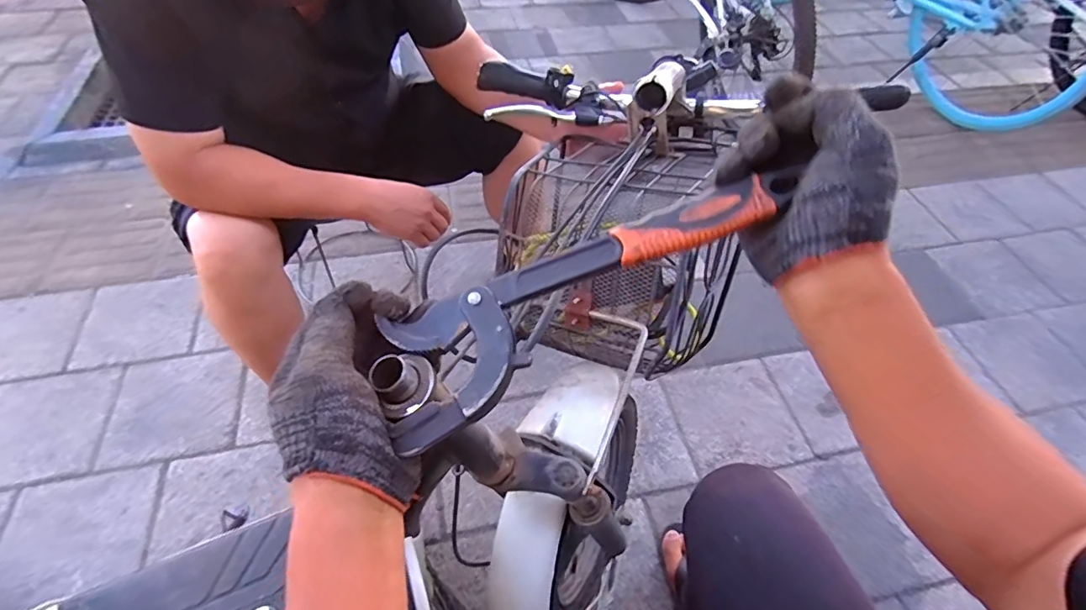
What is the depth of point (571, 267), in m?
0.339
